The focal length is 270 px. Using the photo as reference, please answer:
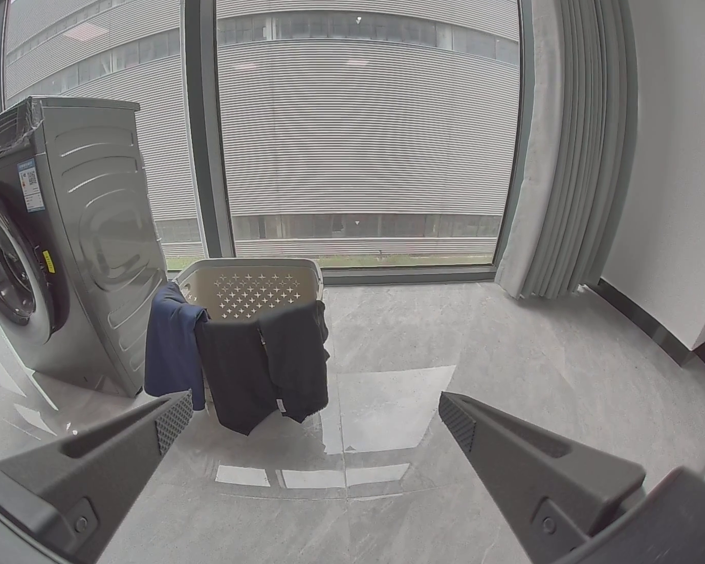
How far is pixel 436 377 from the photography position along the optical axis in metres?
0.833

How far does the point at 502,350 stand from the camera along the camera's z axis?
3.112 feet

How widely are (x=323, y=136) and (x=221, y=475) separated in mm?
1225

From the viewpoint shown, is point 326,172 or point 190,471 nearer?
point 190,471

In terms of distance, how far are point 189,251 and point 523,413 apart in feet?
4.978

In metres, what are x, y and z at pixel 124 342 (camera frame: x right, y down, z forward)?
(-0.626, 0.184, 0.571)

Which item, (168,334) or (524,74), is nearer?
(168,334)

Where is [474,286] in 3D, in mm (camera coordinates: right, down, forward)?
(640, 27, 1363)

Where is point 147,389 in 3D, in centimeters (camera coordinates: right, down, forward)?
(-50.0, 28.4, 52.4)

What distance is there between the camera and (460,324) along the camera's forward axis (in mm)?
1081

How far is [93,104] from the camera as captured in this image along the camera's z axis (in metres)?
0.366

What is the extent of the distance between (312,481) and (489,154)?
1.477m

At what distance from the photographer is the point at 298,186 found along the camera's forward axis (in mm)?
1131

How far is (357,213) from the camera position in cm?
123.8

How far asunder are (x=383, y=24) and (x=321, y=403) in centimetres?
137.9

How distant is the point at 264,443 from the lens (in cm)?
59.2

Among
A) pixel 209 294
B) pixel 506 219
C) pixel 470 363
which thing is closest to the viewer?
pixel 209 294

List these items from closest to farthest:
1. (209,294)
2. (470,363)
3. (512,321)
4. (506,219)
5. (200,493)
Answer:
(200,493)
(209,294)
(470,363)
(512,321)
(506,219)

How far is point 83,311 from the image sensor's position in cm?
42.9

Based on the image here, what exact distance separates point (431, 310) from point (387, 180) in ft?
2.012

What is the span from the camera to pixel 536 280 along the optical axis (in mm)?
1192

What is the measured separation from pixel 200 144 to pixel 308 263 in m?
0.657

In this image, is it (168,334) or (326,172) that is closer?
(168,334)
